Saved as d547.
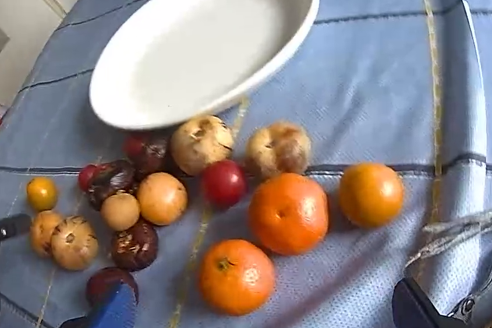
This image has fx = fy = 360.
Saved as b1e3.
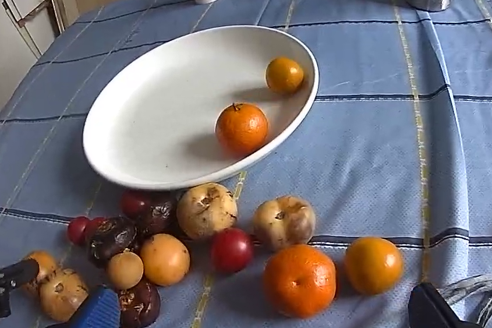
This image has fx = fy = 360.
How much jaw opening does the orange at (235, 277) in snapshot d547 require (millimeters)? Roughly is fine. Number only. 44
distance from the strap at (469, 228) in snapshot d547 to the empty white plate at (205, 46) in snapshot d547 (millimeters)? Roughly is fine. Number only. 303
